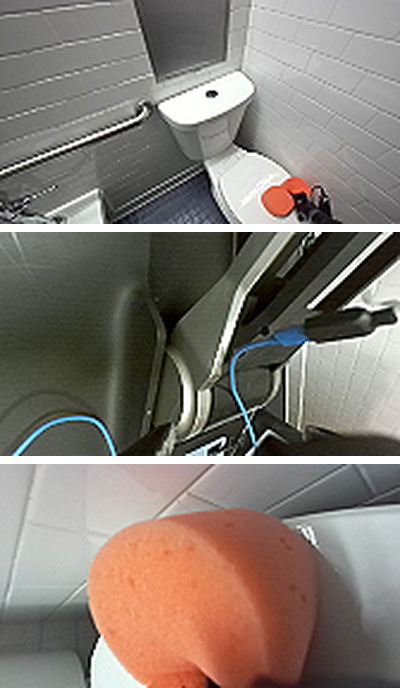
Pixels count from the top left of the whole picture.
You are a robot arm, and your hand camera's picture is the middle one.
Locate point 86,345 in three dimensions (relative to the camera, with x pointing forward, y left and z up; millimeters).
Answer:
(217, 112, 5)

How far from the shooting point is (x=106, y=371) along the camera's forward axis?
9.29 inches

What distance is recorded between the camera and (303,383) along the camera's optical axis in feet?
4.497

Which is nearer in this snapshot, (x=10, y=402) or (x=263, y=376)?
(x=10, y=402)

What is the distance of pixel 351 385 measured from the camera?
43.54 inches

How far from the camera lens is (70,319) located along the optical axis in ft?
0.665

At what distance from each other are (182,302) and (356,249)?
21.8cm

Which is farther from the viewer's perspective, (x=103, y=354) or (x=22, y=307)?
(x=103, y=354)

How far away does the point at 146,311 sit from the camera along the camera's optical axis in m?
0.227

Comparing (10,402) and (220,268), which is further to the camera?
(220,268)

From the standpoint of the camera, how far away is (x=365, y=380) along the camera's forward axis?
1.031 meters

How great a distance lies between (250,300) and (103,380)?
17.8 cm

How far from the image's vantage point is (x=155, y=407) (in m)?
0.257

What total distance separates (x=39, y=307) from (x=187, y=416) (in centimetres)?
17.0

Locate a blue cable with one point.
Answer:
(234, 385)

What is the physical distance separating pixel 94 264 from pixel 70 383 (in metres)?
0.121

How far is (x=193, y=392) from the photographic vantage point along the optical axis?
216 mm

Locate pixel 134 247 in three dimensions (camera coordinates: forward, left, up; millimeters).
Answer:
(229, 68, 110)
